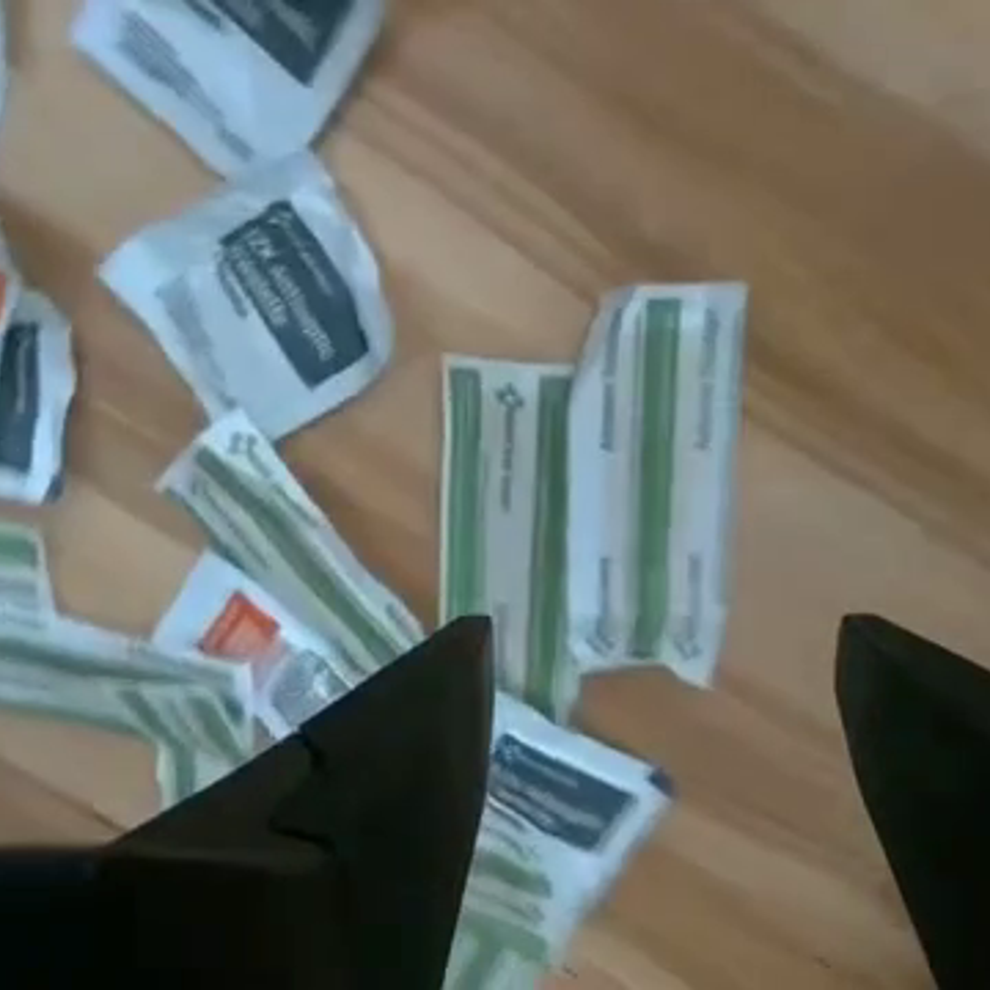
The gripper needs to line up with the green-and-white striped paper packet located at 232,485; what side-to-side move does that take? Use m. A rough figure will do. Count right as positive.
-0.09
For this image, determine the depth of the green-and-white striped paper packet located at 232,485. Use m. A rough figure will do.
0.20
